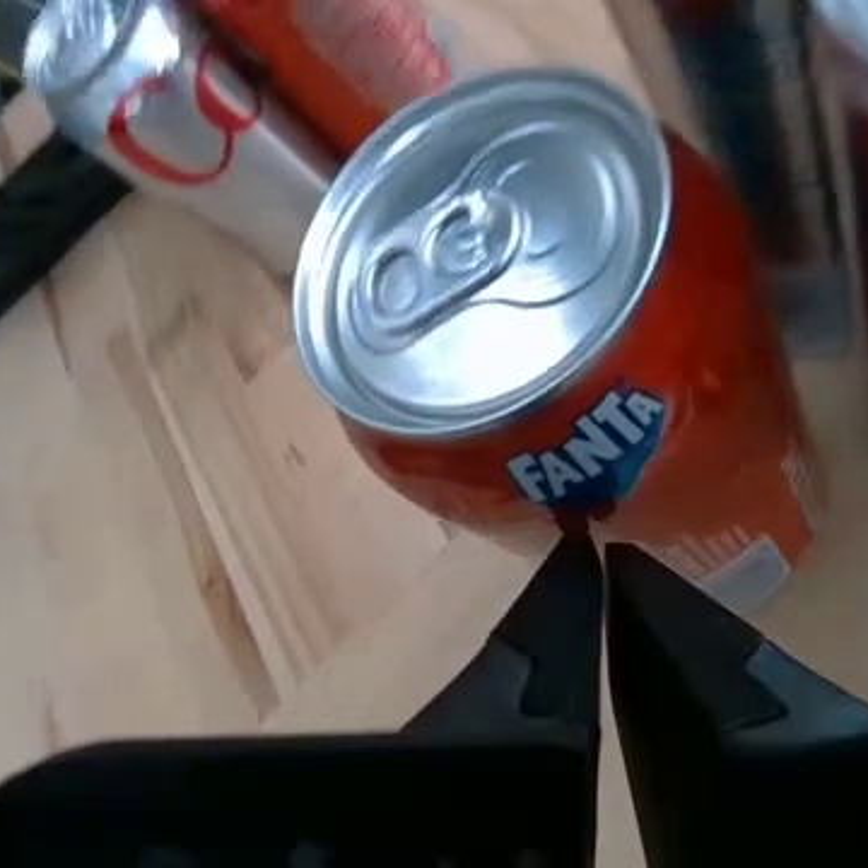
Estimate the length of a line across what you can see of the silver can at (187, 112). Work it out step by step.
Physical span ≈ 5.9 cm
Edges: (135, 185), (228, 56)
Apparent span = sqrt((228 - 135)^2 + (185 - 56)^2) = 159 px
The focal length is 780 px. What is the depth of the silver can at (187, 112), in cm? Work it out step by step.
Distance = focal length * physical span / apparent span = 780 * 5.9 / 159 = 28.9 cm
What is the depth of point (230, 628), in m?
0.31
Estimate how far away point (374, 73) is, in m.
0.29
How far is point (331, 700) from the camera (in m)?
0.23
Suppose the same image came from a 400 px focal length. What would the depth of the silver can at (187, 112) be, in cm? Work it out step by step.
Distance = focal length * physical span / apparent span = 400 * 5.9 / 159 = 14.8 cm
